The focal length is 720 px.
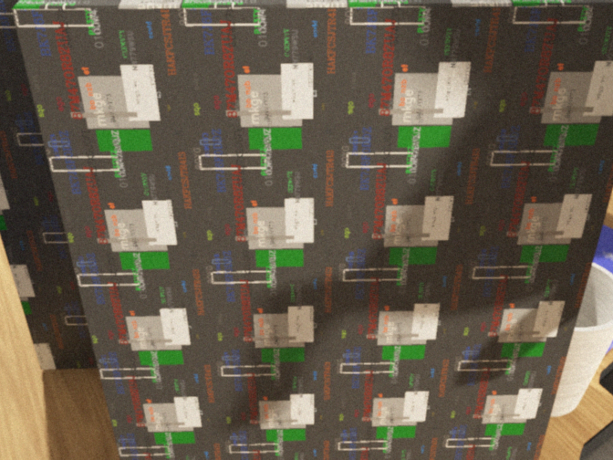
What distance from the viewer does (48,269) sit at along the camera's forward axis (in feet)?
1.499

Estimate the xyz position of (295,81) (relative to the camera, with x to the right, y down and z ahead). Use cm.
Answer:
(-0.4, -4.9, 23.7)

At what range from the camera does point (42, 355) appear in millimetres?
499

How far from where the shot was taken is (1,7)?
363 millimetres

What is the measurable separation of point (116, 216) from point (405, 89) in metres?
0.114

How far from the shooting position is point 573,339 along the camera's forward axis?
0.415 meters

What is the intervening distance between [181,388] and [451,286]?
0.126 m

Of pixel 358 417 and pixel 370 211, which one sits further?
pixel 358 417

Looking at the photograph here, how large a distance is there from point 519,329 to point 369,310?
6.5 centimetres

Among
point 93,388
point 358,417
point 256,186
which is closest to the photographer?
point 256,186

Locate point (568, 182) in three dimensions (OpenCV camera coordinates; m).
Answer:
(0.096, -0.017, 0.261)

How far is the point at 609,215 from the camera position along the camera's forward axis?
663 millimetres

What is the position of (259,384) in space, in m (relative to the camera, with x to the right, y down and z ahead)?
(-0.021, 0.068, 0.318)

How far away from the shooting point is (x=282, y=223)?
26.9 centimetres

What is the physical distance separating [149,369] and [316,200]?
11.1cm

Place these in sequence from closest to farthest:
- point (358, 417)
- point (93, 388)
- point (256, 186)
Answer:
point (256, 186) < point (358, 417) < point (93, 388)

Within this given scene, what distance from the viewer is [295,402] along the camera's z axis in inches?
12.78

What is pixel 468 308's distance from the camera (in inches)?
11.62

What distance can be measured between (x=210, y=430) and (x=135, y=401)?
3.8 cm

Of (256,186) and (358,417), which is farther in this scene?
(358,417)

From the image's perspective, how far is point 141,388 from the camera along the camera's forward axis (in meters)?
0.318

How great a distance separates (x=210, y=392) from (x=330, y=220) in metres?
0.104
